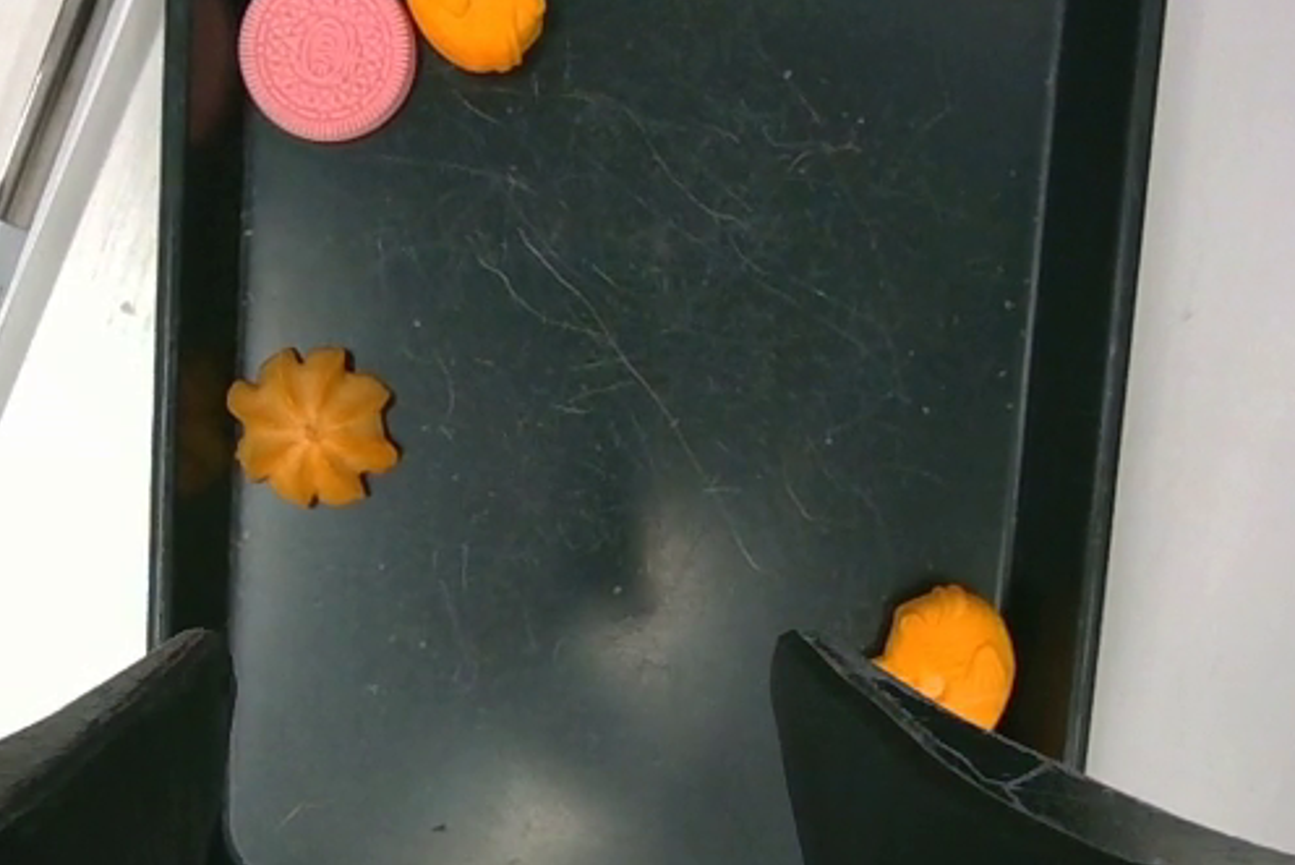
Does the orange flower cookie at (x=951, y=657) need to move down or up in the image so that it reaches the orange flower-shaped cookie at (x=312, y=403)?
up
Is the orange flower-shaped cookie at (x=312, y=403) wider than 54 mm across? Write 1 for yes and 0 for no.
0
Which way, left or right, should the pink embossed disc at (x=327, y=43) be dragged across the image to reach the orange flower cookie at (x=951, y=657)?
right
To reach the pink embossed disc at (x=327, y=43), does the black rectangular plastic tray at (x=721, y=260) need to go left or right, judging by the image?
left
